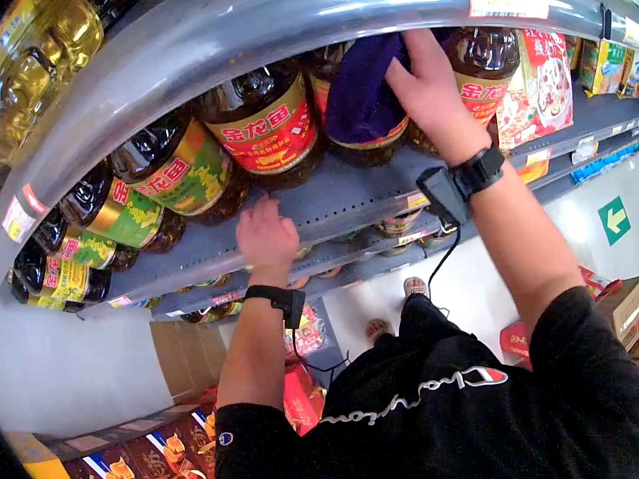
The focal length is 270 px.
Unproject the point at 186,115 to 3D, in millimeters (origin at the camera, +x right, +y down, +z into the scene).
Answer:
(-177, -153, 284)

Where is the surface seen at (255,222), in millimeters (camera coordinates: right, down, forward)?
(-108, -27, 437)

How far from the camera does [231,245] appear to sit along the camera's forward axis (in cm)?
49.5

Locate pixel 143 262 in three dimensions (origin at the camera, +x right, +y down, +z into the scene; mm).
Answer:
(-404, 59, 508)

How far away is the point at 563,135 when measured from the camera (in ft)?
1.372

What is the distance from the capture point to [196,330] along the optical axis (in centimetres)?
128.0

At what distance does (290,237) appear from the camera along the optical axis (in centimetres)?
43.2

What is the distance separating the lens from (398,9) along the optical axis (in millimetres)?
96

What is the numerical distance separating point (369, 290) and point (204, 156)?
1.128 m

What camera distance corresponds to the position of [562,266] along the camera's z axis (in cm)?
19.3

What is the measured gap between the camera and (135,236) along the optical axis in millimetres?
389

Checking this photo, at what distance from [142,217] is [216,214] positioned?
0.495 feet

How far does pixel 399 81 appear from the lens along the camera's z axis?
0.204 meters

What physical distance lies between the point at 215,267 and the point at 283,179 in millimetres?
223

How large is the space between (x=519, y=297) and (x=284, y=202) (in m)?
0.404

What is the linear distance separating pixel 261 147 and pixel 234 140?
4.0cm

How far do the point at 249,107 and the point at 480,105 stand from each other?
1.009 ft

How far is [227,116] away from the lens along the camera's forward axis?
0.286m
